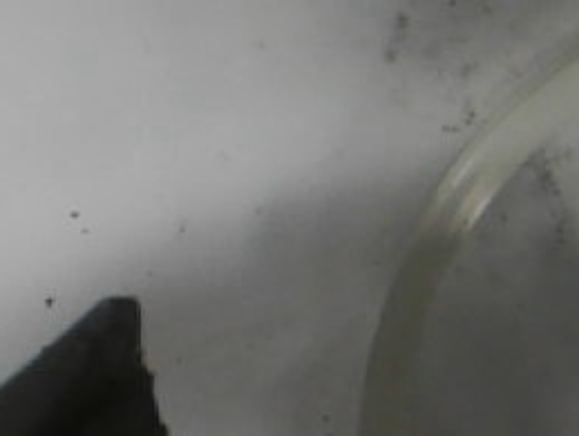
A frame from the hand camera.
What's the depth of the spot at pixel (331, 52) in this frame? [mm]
150 millimeters

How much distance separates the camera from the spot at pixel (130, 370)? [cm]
11.6 centimeters

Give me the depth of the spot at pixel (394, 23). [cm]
14.8 centimeters

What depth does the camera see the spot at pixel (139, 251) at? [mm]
159 millimeters

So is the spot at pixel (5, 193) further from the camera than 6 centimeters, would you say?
yep

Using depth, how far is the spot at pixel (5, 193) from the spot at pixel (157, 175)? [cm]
2.2 centimeters

